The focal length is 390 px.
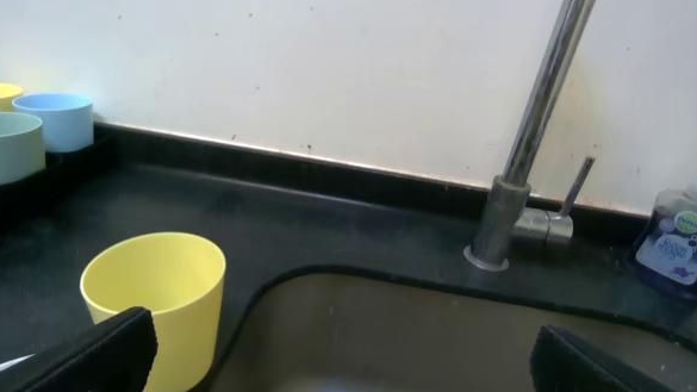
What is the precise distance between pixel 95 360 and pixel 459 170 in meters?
0.453

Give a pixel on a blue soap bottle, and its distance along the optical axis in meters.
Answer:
(685, 240), 0.387 meters

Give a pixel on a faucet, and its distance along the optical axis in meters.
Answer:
(536, 137), 0.351 meters

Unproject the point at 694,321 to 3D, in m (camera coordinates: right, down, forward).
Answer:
(0.323, 0.117, 0.365)

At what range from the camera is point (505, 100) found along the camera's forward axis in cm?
44.1

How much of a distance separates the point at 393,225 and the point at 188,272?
0.247 m

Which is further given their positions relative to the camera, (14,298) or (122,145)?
(122,145)

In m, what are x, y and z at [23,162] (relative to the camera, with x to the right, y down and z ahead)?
(-0.310, -0.032, 0.365)

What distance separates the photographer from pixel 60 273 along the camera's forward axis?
32.0 cm

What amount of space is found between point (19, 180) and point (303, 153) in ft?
0.949

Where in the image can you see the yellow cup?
(160, 304)

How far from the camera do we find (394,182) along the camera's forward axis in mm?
478

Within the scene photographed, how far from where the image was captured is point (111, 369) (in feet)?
0.256

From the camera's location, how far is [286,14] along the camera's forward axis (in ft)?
1.403

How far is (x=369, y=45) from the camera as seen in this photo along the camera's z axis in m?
0.433

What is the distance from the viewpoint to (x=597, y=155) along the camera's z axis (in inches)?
17.91

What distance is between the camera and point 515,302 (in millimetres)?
362

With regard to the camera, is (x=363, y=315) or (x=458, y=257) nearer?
(x=363, y=315)

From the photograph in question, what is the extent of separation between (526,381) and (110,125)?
53.0 cm

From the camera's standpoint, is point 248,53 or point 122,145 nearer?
point 248,53
